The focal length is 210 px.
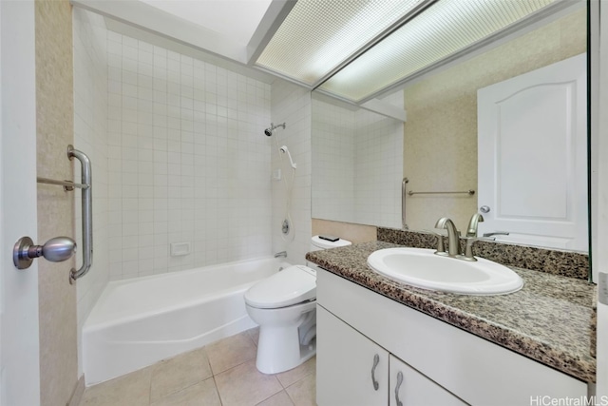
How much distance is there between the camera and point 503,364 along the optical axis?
421 mm

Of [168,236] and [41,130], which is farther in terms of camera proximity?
[168,236]

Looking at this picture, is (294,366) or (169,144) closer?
(294,366)

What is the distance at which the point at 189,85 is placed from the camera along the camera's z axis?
1.93 metres

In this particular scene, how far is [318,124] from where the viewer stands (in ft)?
5.90

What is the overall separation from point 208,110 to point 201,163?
0.50 m

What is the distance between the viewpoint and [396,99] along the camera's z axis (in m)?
1.26

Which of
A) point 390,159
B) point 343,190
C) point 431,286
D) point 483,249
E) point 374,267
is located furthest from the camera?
point 343,190

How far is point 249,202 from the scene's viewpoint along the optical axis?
2.29m

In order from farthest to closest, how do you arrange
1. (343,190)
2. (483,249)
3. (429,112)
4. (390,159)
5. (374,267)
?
1. (343,190)
2. (390,159)
3. (429,112)
4. (483,249)
5. (374,267)

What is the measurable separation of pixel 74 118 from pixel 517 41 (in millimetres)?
2051

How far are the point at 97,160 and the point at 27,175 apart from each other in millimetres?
1389

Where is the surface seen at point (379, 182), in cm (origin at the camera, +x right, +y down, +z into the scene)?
(48, -13, 135)

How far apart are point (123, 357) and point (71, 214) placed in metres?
0.87

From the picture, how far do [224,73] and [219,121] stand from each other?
0.47m

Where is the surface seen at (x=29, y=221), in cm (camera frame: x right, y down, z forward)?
(-51, 3, 39)

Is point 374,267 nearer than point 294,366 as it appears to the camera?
Yes

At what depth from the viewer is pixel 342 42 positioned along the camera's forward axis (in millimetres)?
1264

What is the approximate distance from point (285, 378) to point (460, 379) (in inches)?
41.9

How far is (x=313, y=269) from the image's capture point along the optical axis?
1.57 meters

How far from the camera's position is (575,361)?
0.34 metres

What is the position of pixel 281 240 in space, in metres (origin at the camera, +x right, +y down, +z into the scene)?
(-0.24, 0.40, 2.28)

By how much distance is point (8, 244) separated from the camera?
1.08 ft
